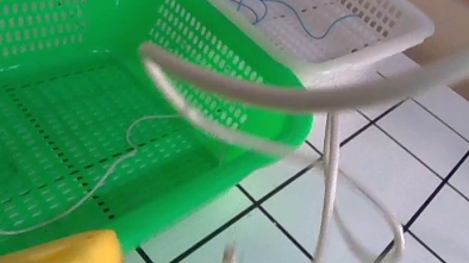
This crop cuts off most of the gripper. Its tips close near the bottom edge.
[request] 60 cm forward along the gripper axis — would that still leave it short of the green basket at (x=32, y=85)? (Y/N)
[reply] N
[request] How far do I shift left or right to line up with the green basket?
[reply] left by 22.1 cm
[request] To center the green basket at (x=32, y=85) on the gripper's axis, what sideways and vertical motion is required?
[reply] left by 22.1 cm, down by 10.2 cm
